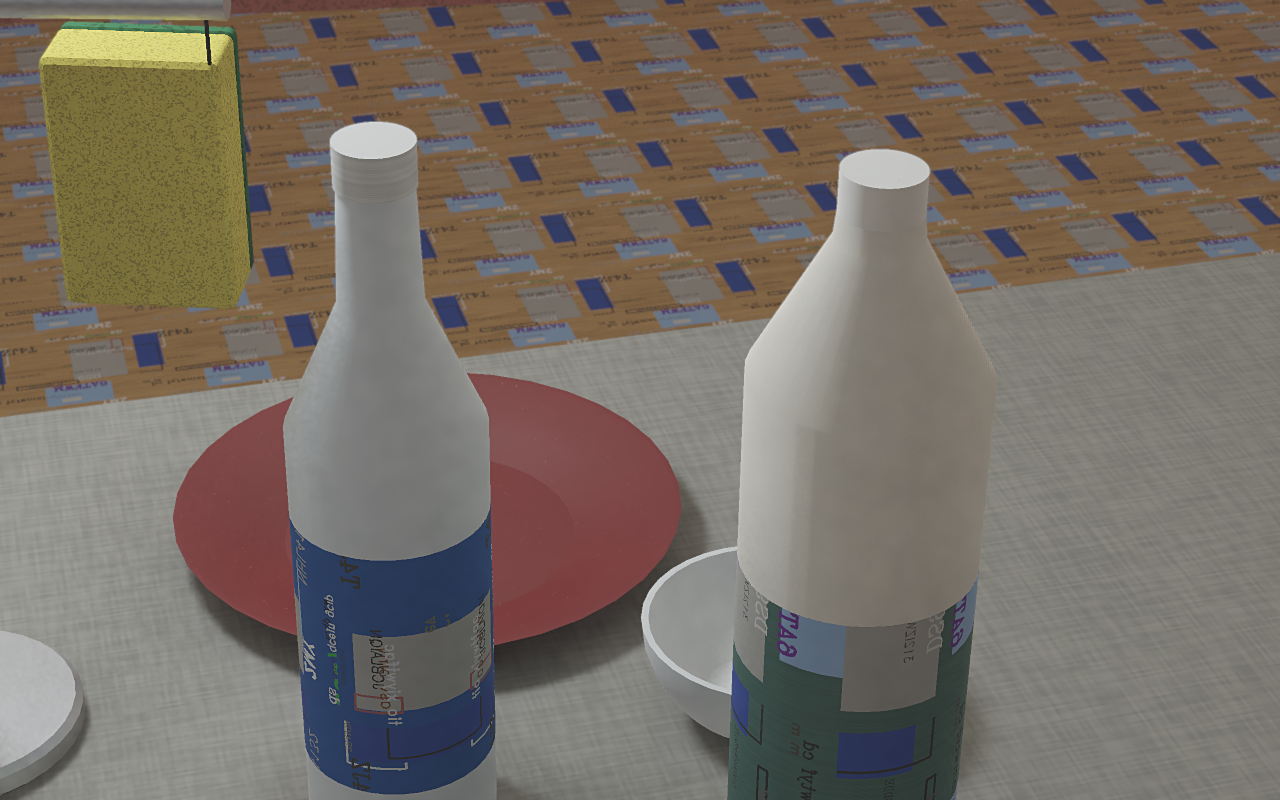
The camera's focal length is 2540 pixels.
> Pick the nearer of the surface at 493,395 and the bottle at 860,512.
The bottle at 860,512
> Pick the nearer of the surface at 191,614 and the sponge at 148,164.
The sponge at 148,164
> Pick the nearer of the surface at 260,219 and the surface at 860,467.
The surface at 860,467
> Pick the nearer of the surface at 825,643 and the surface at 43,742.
The surface at 825,643
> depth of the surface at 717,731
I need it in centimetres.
105.8 centimeters
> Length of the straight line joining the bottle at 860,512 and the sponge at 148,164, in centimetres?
29.2 centimeters
